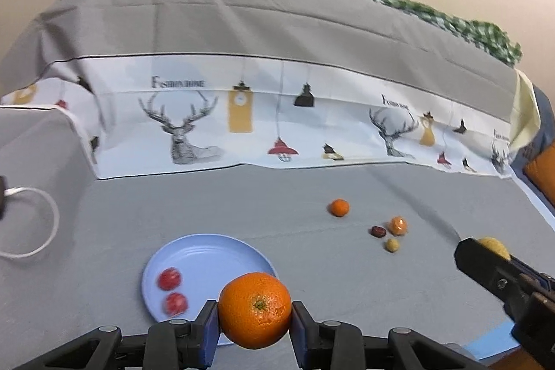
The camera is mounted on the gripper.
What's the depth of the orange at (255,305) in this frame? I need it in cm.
About 12.6 cm
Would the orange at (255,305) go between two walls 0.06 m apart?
Yes
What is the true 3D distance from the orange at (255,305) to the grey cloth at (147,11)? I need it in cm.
About 74.6 cm
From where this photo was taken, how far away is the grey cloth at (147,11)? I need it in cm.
About 58.2 cm
